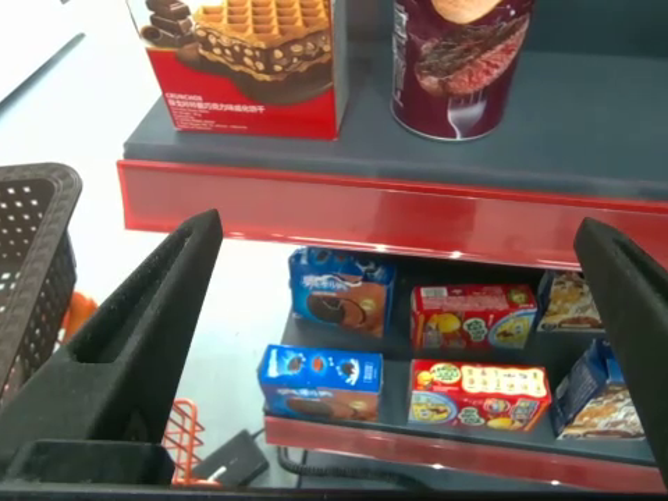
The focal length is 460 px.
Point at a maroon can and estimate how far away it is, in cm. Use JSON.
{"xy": [459, 36], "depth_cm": 20.5}
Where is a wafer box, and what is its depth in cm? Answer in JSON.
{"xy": [245, 54], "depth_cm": 21.4}
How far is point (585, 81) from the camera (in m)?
0.28
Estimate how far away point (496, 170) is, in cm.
22.8
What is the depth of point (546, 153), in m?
0.24
